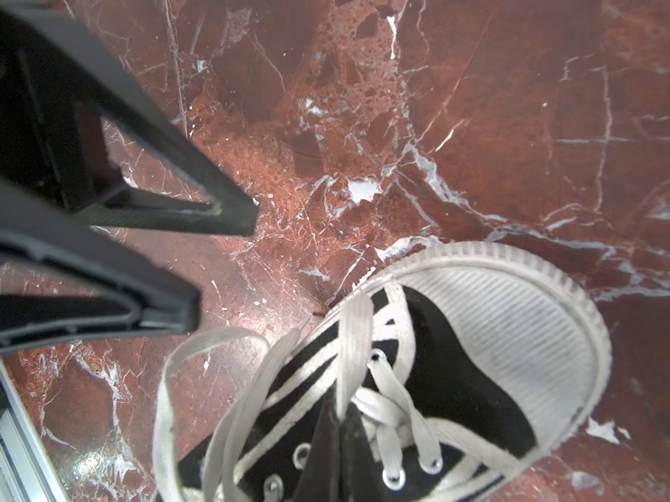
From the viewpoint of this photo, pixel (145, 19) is 0.261 m away.
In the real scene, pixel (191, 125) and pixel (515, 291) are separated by 0.247 m, point to point.
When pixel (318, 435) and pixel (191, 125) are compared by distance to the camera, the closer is pixel (318, 435).
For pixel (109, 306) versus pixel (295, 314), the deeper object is pixel (295, 314).
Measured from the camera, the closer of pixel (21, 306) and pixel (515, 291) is pixel (21, 306).
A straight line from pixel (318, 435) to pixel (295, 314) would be 0.109 m long.
